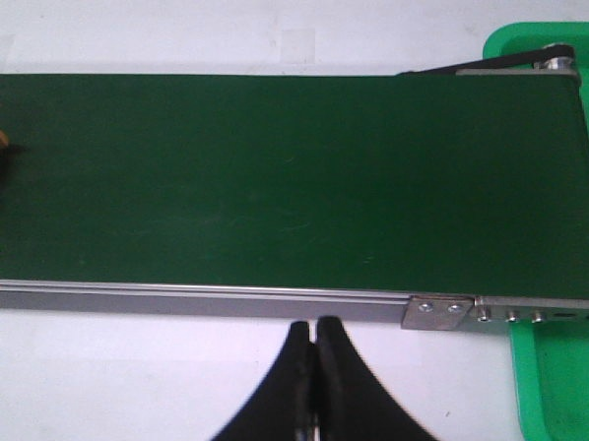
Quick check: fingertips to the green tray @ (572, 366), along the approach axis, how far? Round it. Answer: Looks like 0.16 m.
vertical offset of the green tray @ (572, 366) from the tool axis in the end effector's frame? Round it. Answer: Go 0.12 m down.
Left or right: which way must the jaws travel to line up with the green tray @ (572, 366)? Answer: From what I can see, right.
